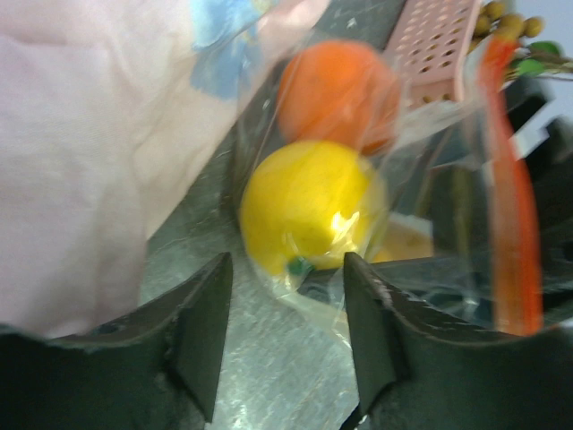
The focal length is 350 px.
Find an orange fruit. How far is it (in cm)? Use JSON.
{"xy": [338, 91], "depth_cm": 18.6}
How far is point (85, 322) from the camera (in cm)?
8.4
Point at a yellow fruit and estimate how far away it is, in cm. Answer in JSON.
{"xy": [313, 205], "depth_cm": 15.2}
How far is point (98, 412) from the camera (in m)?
0.053
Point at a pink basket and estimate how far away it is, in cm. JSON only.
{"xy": [428, 44], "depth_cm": 29.9}
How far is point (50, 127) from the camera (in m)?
0.079
